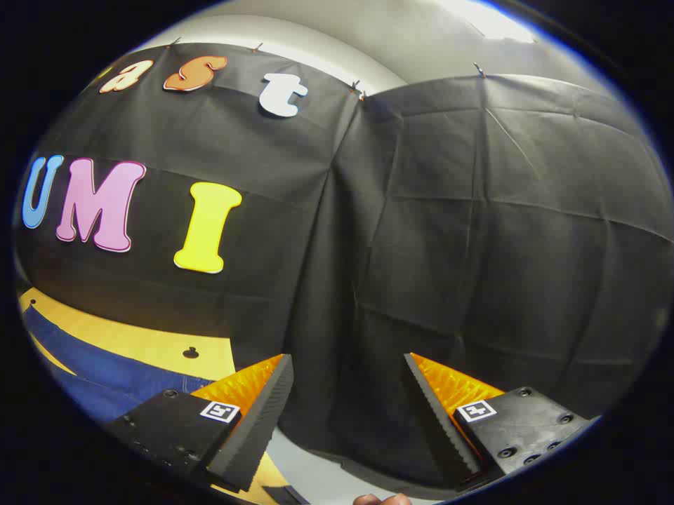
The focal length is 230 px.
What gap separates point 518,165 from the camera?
1.755 ft

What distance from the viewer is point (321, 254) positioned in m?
0.898

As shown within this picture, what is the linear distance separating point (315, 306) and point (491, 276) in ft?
2.099

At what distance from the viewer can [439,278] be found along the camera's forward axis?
67.7 centimetres

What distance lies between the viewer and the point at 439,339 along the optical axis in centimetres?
62.1

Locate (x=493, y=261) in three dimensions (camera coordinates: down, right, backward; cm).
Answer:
(3.0, 48.0, -57.2)

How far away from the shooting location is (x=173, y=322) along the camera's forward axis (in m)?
0.596

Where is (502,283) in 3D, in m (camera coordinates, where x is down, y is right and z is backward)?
(0.103, 0.497, -0.538)

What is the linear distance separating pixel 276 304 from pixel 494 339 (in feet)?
2.556

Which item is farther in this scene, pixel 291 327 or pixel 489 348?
pixel 291 327

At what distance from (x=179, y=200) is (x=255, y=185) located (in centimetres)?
27.9

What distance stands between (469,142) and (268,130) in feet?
2.585

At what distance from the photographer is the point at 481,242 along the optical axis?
609mm

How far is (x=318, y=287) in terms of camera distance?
2.844ft

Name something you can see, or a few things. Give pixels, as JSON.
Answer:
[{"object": "jeans", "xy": [104, 372]}]

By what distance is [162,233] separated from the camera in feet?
1.788

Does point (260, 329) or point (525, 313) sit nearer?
point (525, 313)

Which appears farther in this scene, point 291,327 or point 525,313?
point 291,327
